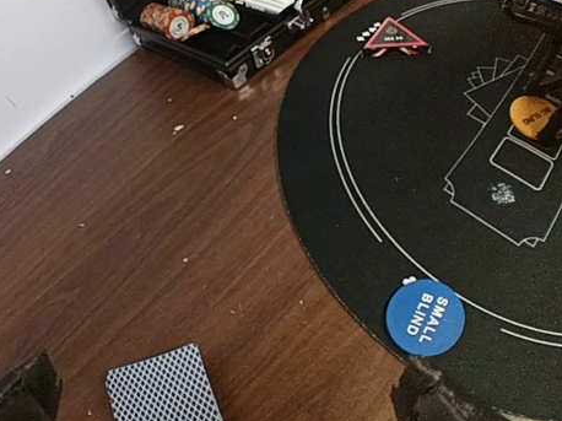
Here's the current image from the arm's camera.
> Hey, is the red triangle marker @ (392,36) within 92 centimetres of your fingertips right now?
yes
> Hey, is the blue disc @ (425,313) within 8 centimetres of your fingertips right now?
no
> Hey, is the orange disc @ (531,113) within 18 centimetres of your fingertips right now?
no
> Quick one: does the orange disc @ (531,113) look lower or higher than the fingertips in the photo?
higher
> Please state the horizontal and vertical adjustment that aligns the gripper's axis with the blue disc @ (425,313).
right 11.9 centimetres; down 8.0 centimetres
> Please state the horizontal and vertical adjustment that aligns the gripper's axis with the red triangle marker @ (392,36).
right 16.9 centimetres; up 5.5 centimetres
